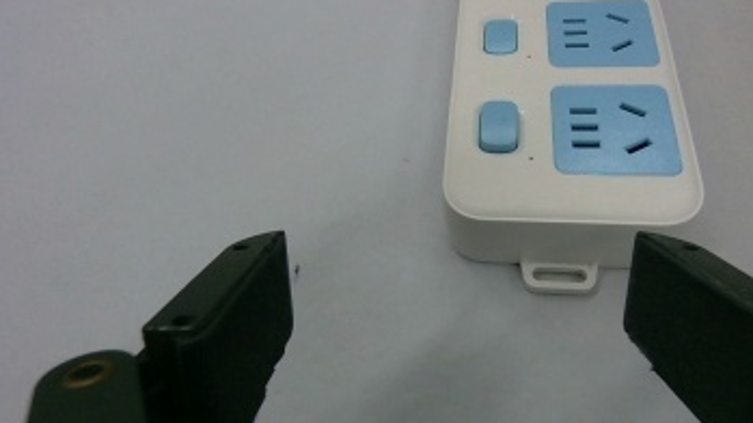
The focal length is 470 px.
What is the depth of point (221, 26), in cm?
23.0
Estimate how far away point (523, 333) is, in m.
0.139
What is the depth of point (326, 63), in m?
0.208
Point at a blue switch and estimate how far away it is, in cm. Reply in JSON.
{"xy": [501, 126], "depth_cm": 14.3}
